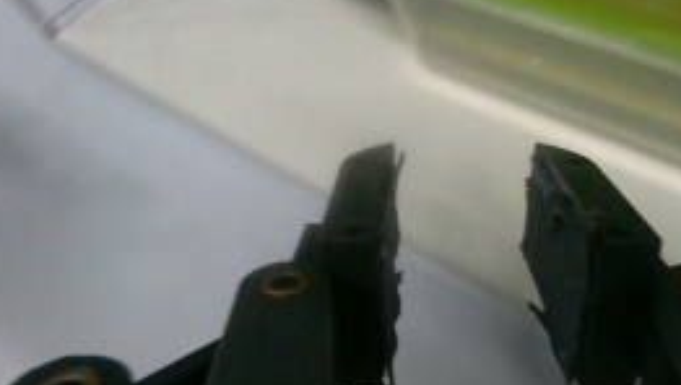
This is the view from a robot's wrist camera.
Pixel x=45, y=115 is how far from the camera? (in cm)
around 23.6 centimetres
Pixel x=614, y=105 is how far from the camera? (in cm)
around 14.4 centimetres
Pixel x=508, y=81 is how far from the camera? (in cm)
around 16.9 centimetres
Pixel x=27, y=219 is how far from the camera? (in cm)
around 20.8 centimetres
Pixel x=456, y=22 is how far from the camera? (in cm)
around 16.0 centimetres
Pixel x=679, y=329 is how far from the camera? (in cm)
around 6.2 centimetres
